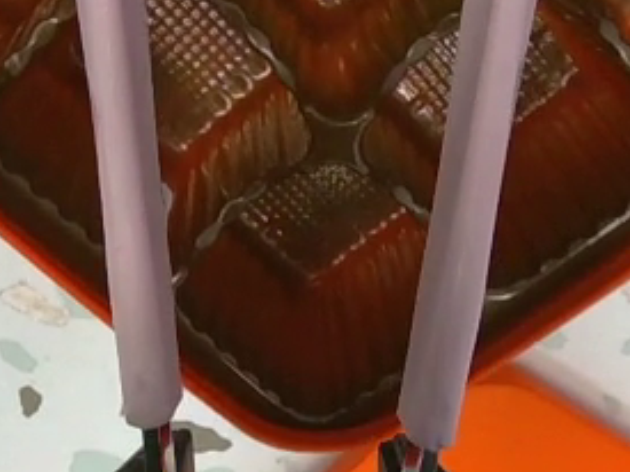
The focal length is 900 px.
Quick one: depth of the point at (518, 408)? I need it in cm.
23.4 centimetres
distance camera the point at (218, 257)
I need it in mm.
180 millimetres
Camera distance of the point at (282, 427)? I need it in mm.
167 millimetres
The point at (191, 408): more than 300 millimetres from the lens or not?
no
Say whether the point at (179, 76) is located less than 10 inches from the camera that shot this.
yes
